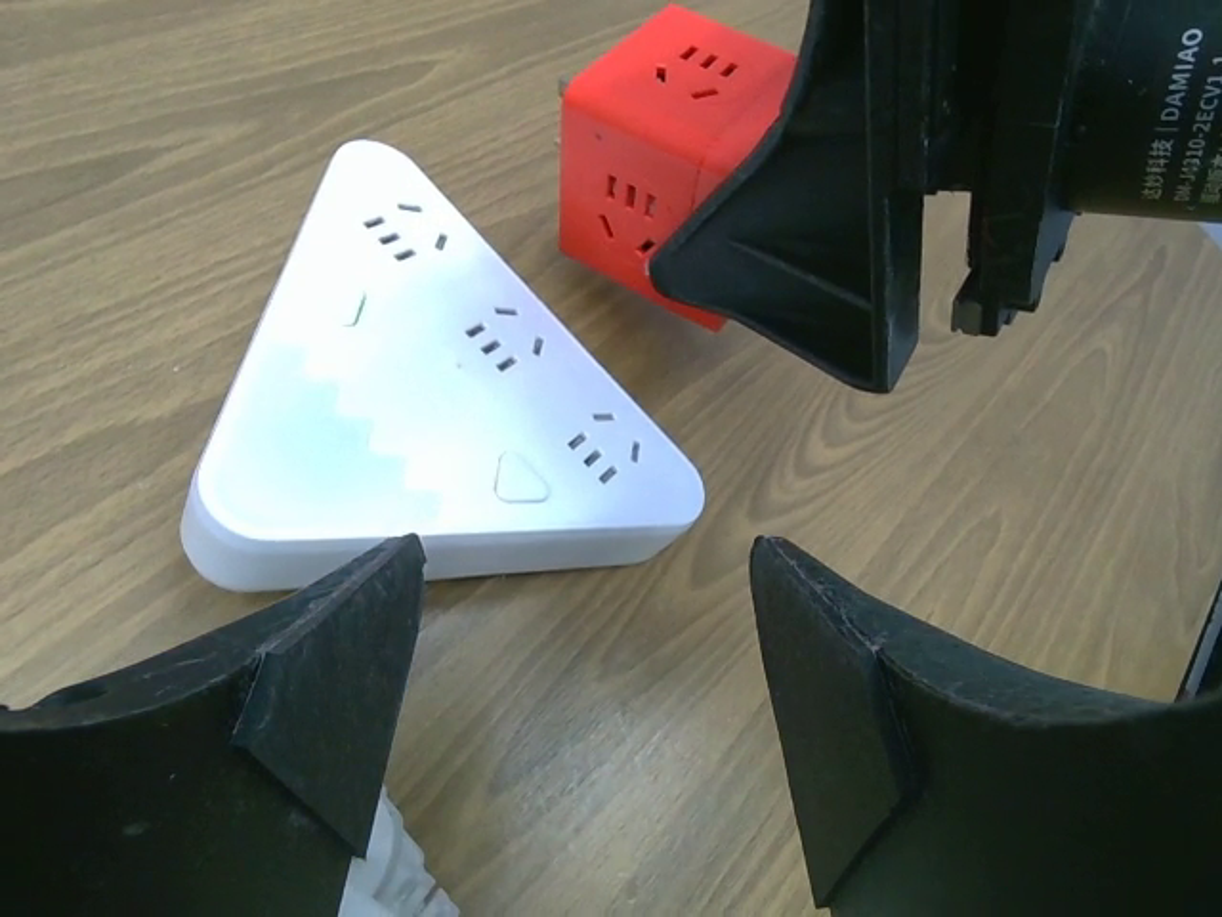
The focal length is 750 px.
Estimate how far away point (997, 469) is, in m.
0.328
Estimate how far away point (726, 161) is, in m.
0.184
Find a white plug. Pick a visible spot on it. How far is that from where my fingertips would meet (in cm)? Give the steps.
Where the fingertips would meet: pixel (586, 550), depth ≈ 14.9 cm
White plug: pixel (413, 396), depth ≈ 18.8 cm
Forward = object depth - fingertip depth = 18.8 - 14.9 = 3.9 cm
Right of the fingertips ≈ -4.5 cm
Down from the fingertips ≈ -3.5 cm
Total distance = √(forward² + right² + down²) = √(3.9² + (-4.5)² + (-3.5)²) = 6.9 cm
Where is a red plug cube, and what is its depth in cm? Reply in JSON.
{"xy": [663, 115], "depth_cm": 18.9}
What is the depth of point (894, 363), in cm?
16.8
